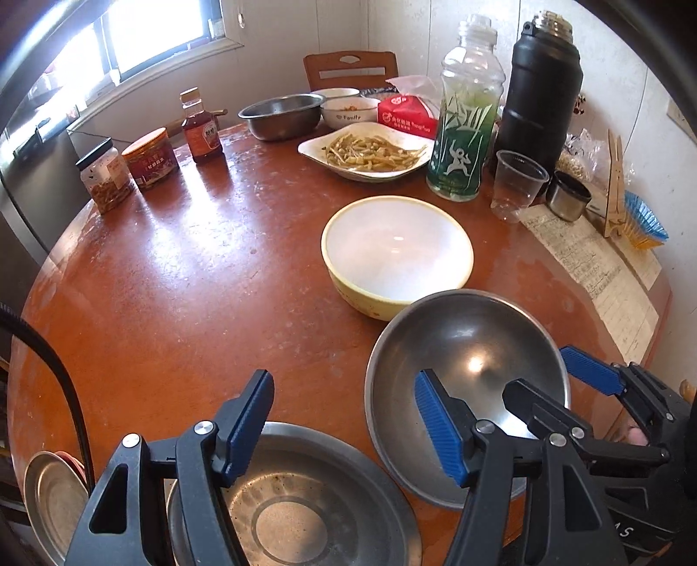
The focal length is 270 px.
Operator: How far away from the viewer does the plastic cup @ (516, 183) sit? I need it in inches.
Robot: about 8.8in
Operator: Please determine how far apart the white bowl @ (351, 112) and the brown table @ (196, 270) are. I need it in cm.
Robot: about 33.8cm
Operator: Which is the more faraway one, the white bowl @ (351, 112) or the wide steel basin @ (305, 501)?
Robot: the white bowl
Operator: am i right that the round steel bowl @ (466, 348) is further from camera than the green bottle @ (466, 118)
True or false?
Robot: false
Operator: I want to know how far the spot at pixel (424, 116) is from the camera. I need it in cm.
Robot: about 30.5cm
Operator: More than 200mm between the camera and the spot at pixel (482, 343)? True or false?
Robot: false
